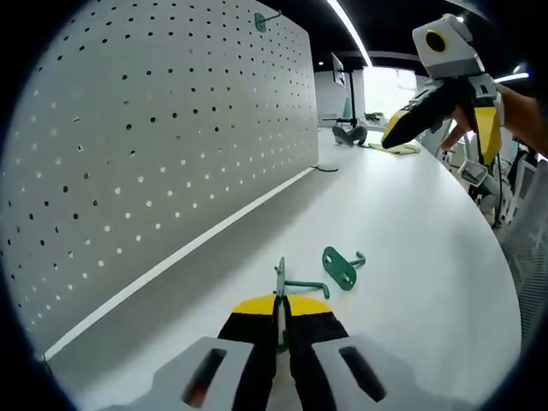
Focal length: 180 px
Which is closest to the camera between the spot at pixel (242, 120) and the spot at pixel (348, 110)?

the spot at pixel (242, 120)

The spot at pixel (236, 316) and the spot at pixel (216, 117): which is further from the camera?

the spot at pixel (216, 117)

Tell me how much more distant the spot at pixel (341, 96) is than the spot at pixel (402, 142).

407.2 cm

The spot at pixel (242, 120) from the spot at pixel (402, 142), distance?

19.3 cm

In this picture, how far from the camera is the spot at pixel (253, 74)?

20.6 cm

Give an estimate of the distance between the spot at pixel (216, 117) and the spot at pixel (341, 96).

541.0 cm

